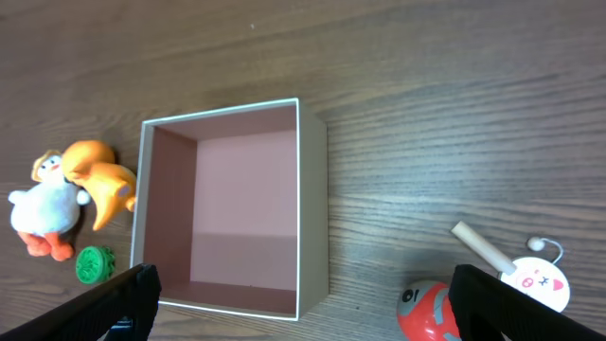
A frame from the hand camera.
Suppose a robot must pull the red ball toy, not push it, so it lines up with the image centre. Which side of the red ball toy should the gripper hold, left or right?
left
If horizontal pixel positions are counted from the image's right edge, is the red ball toy's value smaller or larger than the gripper's?
smaller
